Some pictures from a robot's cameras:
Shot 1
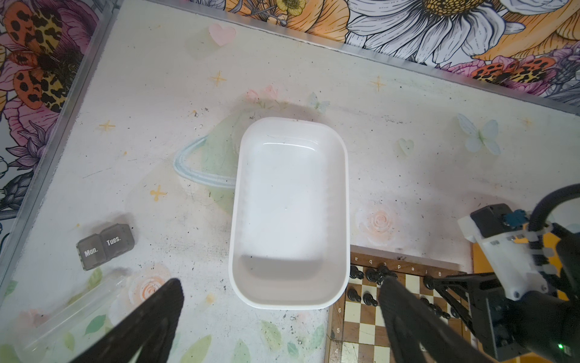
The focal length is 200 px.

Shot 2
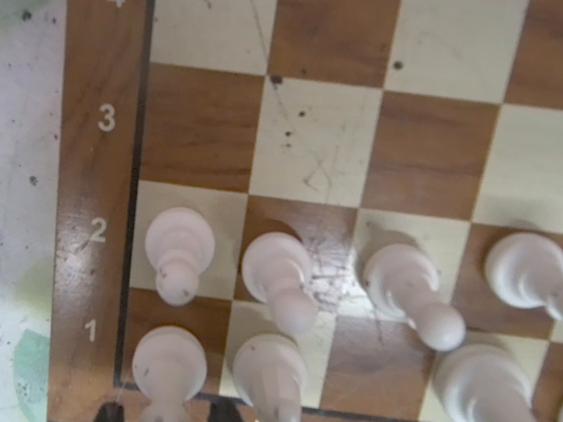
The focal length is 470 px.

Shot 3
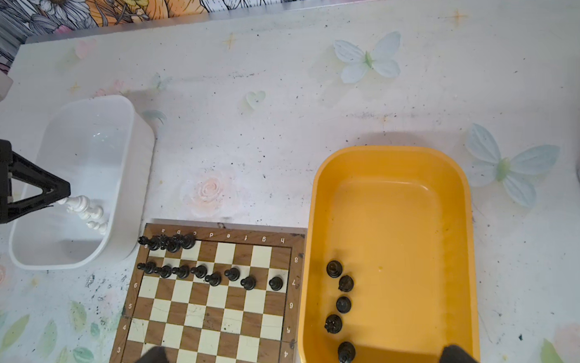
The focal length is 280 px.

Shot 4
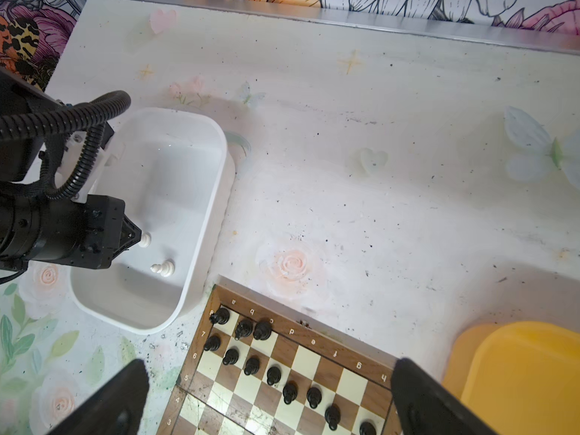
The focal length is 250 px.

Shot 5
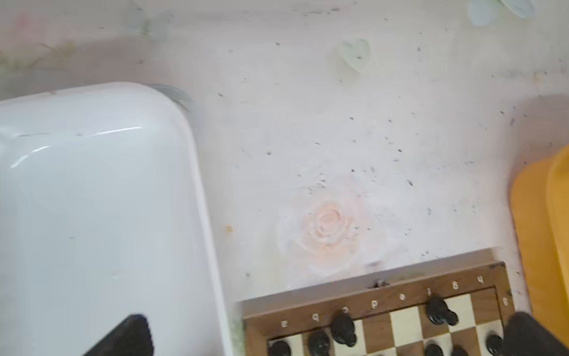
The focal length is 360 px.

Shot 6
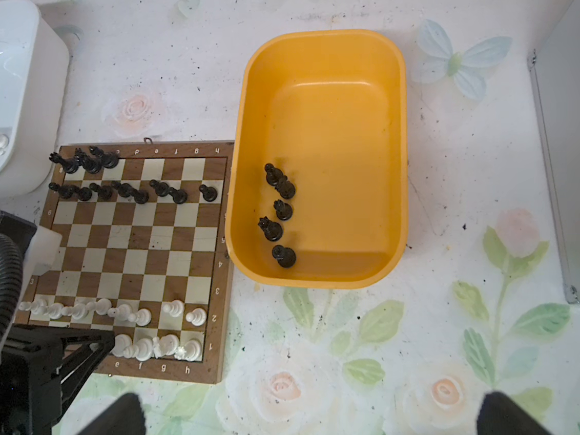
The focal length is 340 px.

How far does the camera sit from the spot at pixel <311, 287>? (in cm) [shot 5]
The range from the camera to the spot at pixel <311, 287> is 32.7 centimeters.
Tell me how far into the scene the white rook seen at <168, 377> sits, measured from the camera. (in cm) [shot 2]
The z-distance from the camera to the white rook seen at <168, 377> is 10.6 centimeters.
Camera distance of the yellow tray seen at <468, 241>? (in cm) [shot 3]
The yellow tray seen at <468, 241> appears at a camera distance of 25.6 centimeters.
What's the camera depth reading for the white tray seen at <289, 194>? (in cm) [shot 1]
The white tray seen at <289, 194> appears at a camera distance of 35.1 centimeters.
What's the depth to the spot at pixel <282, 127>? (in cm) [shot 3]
The estimated depth of the spot at pixel <282, 127> from the camera is 43.5 centimeters.
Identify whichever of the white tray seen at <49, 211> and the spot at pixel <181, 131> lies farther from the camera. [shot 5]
In terms of distance to the camera, between the white tray seen at <49, 211> and the spot at pixel <181, 131> the larger belongs to the white tray seen at <49, 211>.
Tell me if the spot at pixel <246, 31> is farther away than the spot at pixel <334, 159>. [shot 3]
Yep.
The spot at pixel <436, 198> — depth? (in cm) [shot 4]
Relative to the camera, the spot at pixel <436, 198> sits at a depth of 30.9 centimeters.
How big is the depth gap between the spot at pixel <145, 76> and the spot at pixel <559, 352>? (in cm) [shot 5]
From the camera, the spot at pixel <145, 76> is more distant than the spot at pixel <559, 352> by 25.8 centimeters.
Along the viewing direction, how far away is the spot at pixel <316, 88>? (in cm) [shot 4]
The distance between the camera and the spot at pixel <316, 88> comes out to 36.2 centimeters.
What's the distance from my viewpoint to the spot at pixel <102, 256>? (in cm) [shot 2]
Looking through the camera, the spot at pixel <102, 256> is about 10.8 centimeters away.
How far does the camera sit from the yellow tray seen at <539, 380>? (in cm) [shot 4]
The depth of the yellow tray seen at <539, 380> is 25.5 centimeters.
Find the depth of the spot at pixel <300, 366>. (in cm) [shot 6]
The depth of the spot at pixel <300, 366> is 33.9 centimeters.
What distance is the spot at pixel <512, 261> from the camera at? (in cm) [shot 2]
The distance from the camera to the spot at pixel <512, 261> is 12.1 centimeters.
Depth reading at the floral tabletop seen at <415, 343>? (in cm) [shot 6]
The estimated depth of the floral tabletop seen at <415, 343> from the camera is 32.2 centimeters.
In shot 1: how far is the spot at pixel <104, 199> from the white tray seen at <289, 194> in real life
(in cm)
The distance from the white tray seen at <289, 194> to the spot at pixel <104, 199> is 28.6 centimeters.
